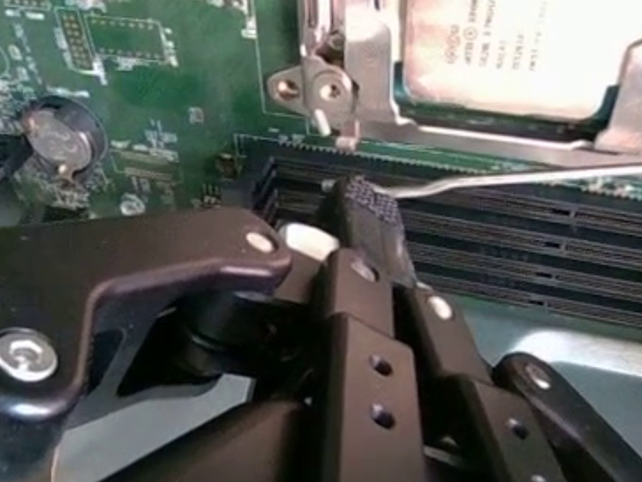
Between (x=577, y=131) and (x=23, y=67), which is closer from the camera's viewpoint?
(x=577, y=131)

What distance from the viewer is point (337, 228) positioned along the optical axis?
139 millimetres

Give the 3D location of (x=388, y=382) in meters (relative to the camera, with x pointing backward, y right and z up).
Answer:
(-0.090, 0.009, -0.018)

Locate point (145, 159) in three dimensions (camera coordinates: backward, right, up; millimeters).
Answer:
(-191, -48, 22)

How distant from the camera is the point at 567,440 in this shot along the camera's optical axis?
105mm

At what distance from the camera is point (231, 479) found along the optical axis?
73 millimetres

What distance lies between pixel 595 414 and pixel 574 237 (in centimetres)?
5.7

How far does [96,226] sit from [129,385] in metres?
0.025

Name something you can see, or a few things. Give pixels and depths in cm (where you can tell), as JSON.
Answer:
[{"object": "coin battery", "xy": [60, 133], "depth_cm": 18.5}, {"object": "silver cpu cover", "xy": [350, 13], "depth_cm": 13.6}, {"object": "thin wire locking lever", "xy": [552, 175]}]

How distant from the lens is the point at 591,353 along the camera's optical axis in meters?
0.187

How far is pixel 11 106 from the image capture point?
0.634 ft

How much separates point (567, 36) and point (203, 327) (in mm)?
82

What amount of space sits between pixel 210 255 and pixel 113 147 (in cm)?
10.1

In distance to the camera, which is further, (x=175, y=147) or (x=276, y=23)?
(x=175, y=147)

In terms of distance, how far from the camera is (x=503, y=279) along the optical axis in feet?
0.588

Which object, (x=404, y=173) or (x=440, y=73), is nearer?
(x=440, y=73)

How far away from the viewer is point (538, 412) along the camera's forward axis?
109mm

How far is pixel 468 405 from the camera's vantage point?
0.316 ft
